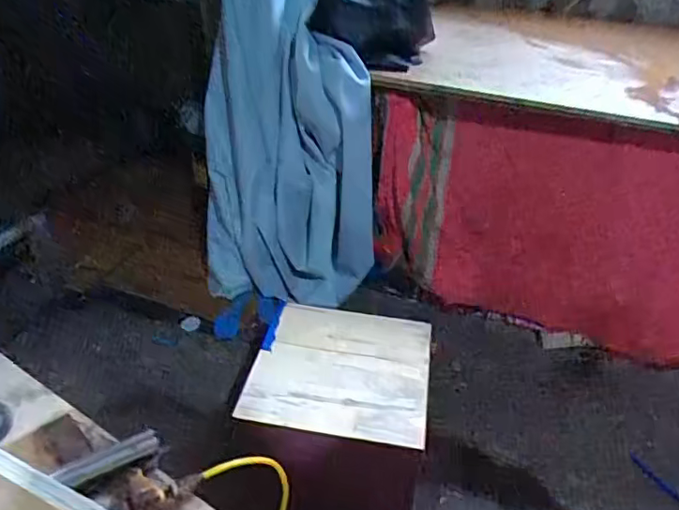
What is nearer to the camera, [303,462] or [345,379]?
[345,379]

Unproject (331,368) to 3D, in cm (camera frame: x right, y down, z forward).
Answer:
(-2.0, 27.9, 138.1)

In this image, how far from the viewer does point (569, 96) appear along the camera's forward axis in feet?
6.039

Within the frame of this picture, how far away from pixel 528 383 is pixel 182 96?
1.777 meters

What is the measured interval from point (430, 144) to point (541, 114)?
508 mm

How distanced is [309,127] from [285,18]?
1.350 ft

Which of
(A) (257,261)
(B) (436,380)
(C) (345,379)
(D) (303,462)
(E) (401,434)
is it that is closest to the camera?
(E) (401,434)

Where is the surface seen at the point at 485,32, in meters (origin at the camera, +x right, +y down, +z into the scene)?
(0.522, -0.798, 2.021)

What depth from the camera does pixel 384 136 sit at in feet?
6.559

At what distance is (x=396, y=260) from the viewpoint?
2.198 metres

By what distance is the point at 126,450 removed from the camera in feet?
2.895

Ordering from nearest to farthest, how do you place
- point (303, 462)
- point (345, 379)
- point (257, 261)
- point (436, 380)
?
point (345, 379), point (303, 462), point (436, 380), point (257, 261)

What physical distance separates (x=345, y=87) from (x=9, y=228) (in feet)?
4.689

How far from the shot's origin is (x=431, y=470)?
1.570 m

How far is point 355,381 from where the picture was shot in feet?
4.443

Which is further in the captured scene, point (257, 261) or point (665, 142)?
point (257, 261)

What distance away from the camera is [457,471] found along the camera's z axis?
1.566 metres

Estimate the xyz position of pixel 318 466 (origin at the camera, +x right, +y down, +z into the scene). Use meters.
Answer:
(-0.061, 0.610, 1.628)

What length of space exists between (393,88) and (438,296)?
2.655 ft

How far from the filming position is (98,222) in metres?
2.220

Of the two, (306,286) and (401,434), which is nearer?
(401,434)

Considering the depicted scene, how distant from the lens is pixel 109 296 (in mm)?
2205

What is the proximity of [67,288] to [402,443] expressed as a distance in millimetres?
1610
